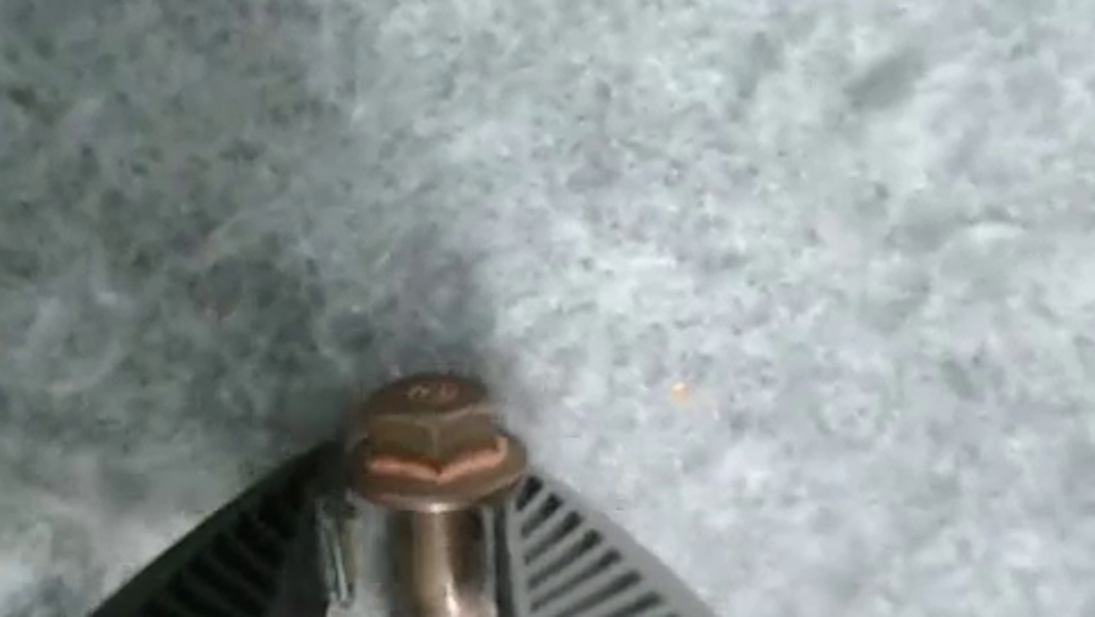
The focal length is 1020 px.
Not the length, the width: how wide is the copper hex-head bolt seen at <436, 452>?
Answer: Around 1.8 cm across.
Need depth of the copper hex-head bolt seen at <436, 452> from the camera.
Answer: It's about 10.7 cm away.
